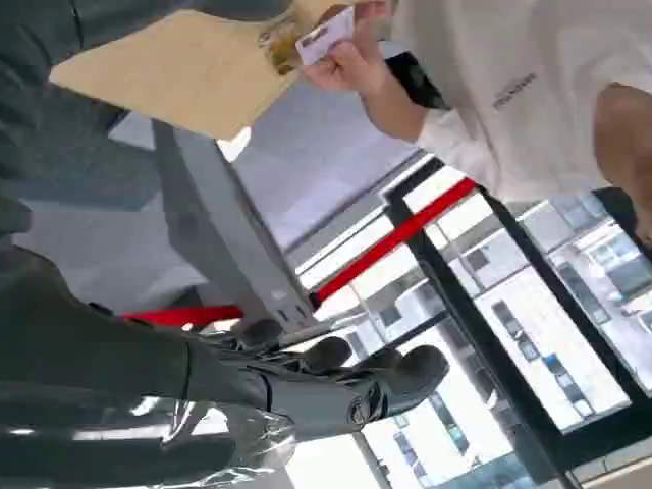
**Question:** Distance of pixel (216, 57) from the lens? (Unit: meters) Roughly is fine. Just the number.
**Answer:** 0.57

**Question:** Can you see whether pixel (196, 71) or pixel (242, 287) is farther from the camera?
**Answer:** pixel (242, 287)

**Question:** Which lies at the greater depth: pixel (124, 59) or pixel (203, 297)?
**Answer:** pixel (203, 297)

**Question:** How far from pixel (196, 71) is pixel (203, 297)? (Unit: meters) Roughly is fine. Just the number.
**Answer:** 2.98

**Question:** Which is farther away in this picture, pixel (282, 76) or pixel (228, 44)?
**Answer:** pixel (282, 76)

